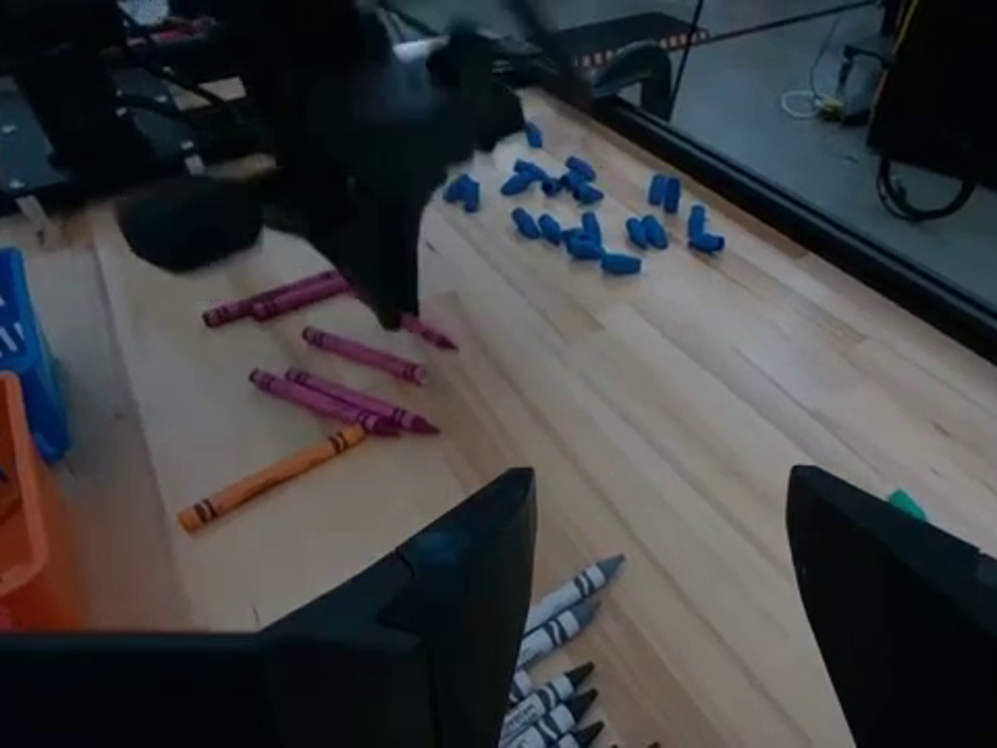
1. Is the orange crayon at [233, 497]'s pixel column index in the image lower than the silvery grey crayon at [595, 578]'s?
yes
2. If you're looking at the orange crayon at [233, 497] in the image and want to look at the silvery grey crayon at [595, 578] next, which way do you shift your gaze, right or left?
right
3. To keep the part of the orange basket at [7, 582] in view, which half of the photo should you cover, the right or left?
right
